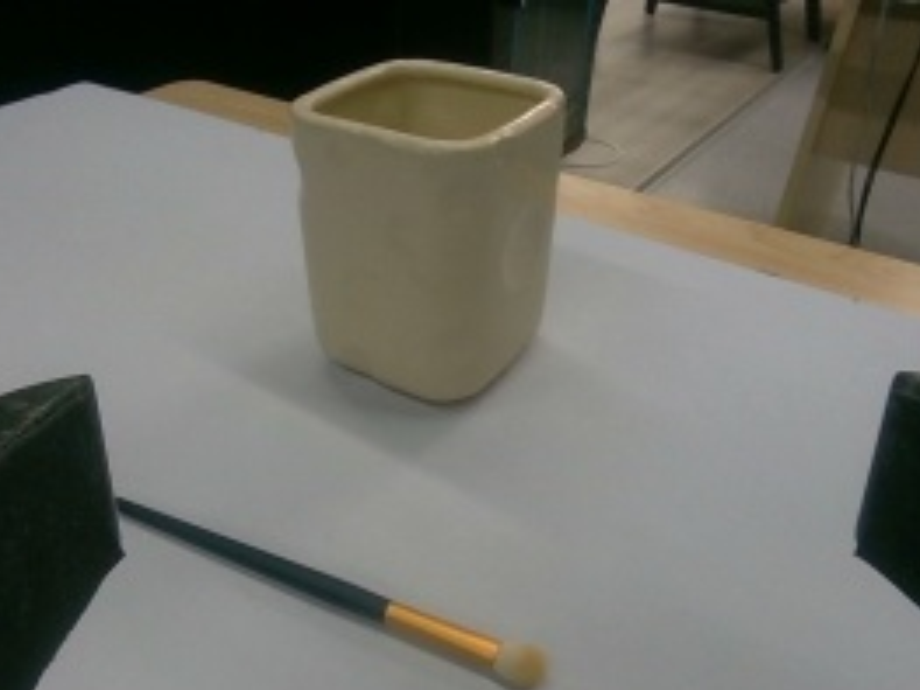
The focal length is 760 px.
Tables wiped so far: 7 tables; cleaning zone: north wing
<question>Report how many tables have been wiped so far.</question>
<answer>7 tables.</answer>
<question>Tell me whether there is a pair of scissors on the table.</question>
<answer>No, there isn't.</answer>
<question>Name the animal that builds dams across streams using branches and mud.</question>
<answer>Beavers build dams from branches and mud.</answer>
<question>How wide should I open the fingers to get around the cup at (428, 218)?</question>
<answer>95mm</answer>
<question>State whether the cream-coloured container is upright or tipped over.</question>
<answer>Upright.</answer>
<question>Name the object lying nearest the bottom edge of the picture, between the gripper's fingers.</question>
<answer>It is a brush with a dark handle and a gold-coloured band.</answer>
